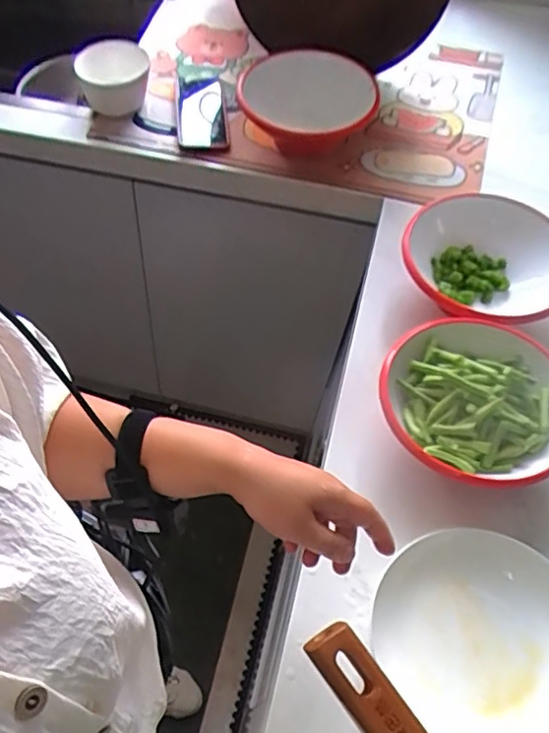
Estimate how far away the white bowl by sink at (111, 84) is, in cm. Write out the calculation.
Edge pixels: (112, 39), (112, 119)
Real size ≈ 12.8 cm
Size in the image = 119 - 39 = 80 px
Focal length ≈ 580 px
Distance from the camera = focal length · real size / size in the image = 580 · 12.8 / 80 = 92.8 cm
